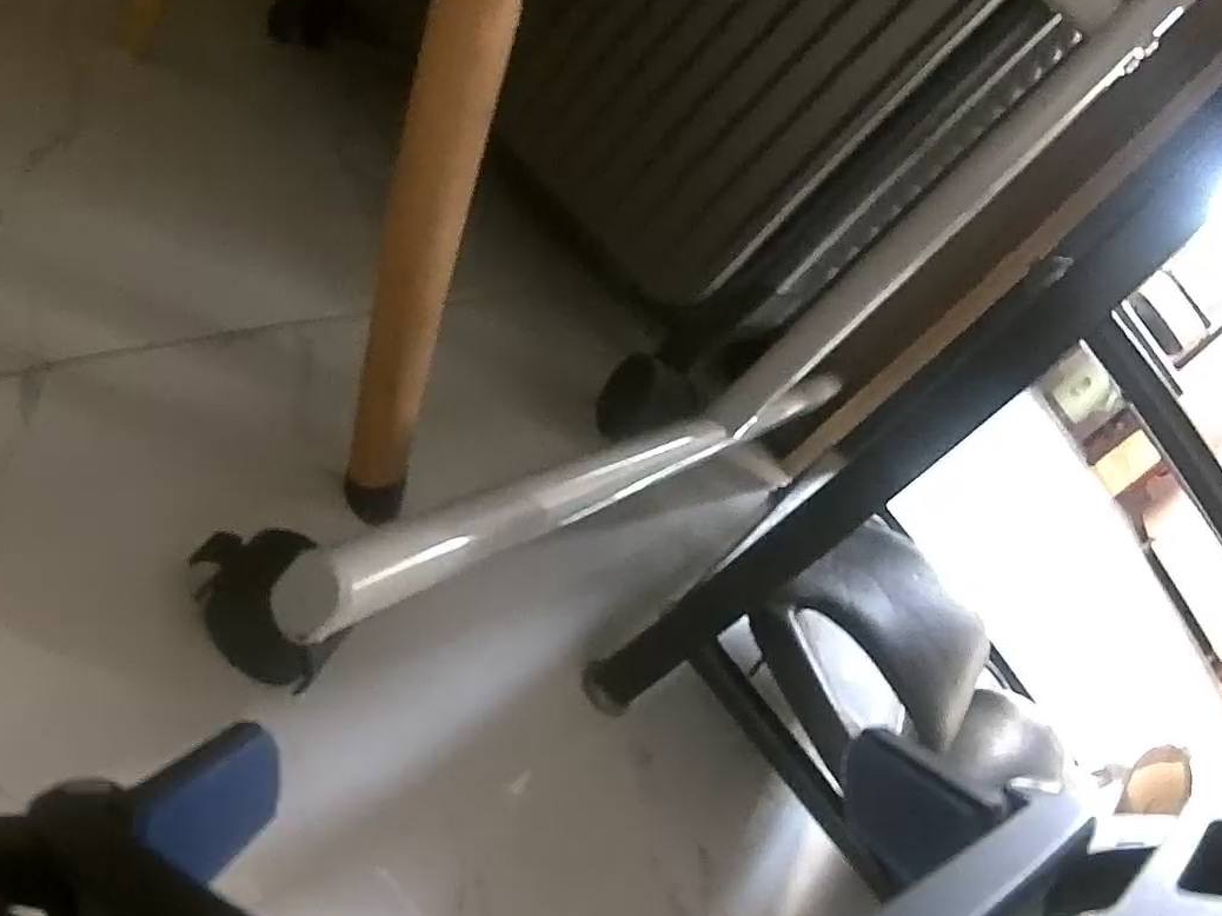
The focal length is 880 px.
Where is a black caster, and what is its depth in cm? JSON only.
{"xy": [239, 615], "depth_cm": 27.4}
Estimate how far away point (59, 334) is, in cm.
32.2
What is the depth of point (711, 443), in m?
0.43
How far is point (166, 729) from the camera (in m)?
0.26
